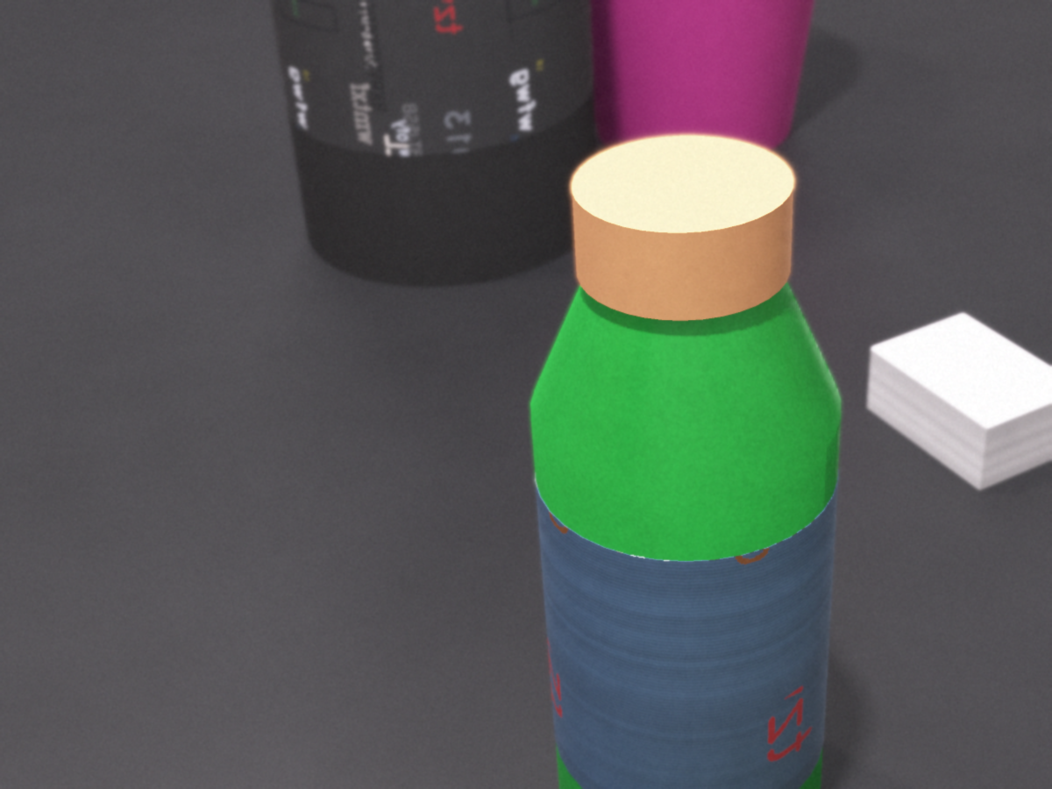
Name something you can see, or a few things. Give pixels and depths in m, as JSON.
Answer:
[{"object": "block", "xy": [965, 399], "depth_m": 0.339}]

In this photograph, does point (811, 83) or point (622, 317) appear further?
point (811, 83)

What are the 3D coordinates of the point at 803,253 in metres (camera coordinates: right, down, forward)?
(0.077, -0.039, 0.433)

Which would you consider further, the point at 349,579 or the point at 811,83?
the point at 811,83

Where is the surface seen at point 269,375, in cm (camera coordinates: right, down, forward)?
(-6.6, -0.5, 39.8)

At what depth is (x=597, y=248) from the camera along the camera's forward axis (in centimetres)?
20.6

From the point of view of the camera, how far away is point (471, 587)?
1.060 feet

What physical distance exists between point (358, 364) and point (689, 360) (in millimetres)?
203

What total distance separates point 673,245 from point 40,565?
0.642 feet

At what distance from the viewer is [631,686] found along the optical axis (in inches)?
9.19

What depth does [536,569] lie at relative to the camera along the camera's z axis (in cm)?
32.7

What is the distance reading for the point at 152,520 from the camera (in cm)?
35.0

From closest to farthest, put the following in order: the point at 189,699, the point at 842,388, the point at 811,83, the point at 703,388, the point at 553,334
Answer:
the point at 703,388 < the point at 189,699 < the point at 842,388 < the point at 553,334 < the point at 811,83

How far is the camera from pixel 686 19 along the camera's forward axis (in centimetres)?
45.1

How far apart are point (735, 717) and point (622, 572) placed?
3.2 centimetres

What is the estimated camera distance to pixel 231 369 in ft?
1.318

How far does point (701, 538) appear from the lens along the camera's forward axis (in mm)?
215

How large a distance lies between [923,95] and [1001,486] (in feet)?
0.715
